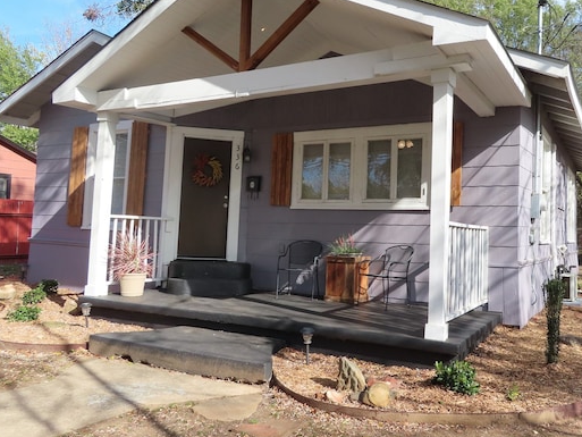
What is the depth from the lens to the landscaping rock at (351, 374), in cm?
340.4
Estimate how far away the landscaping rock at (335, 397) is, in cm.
324.6
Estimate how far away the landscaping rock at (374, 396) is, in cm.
315.1
